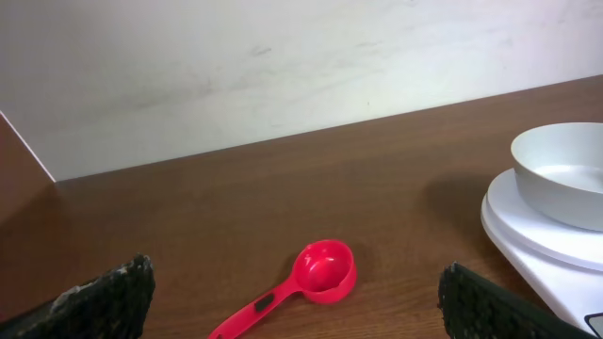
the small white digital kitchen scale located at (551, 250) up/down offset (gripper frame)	9 centimetres down
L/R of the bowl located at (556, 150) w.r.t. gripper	right
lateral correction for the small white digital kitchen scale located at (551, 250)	20 centimetres to the right
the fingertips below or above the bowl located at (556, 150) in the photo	below
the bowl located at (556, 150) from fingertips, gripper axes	25 centimetres to the right, then 4 centimetres down, then 21 centimetres forward
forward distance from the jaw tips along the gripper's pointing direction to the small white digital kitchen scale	12 centimetres
